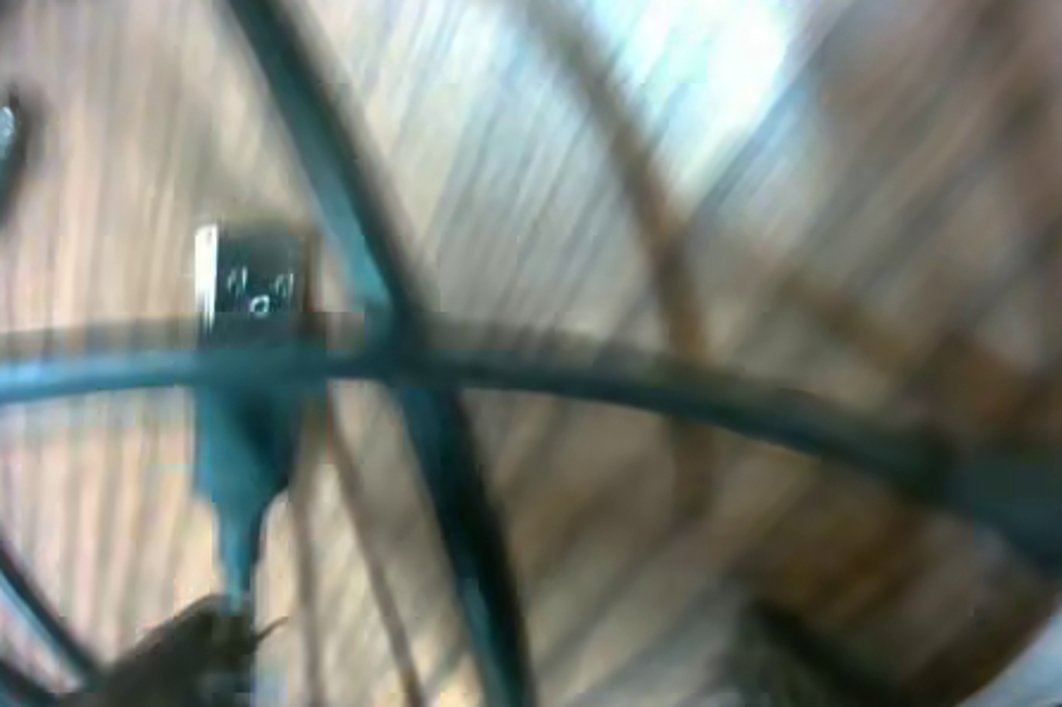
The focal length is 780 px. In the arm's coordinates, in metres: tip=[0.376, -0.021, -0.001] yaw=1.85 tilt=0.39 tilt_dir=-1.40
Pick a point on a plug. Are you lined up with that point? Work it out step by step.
Plug: at (253, 291)
Going straight down, the gripper lands at: (546, 575)
Offset right in the image ≈ -0.046 m
Offset up in the image ≈ 0.035 m
Image right, in the arm's axes = (cos(yaw), sin(yaw)) = (cos(1.85), sin(1.85)) = (-0.276, 0.961)
Image up, in the arm's axes = (-sin(yaw), cos(yaw)) = (-0.961, -0.276)
Move = offset right · image right + offset up · image up = -0.046 · (-0.276, 0.961) + 0.035 · (-0.961, -0.276) = (-0.021, -0.054) m
Goal = tip + move = (0.376, -0.021) + (-0.021, -0.054) = (0.355, -0.075) m
Length of the move = √((-0.021)² + (-0.054)²) = 0.058 m
Lined up (within 0.02 m)? 0.058 ≥ 0.02, so no
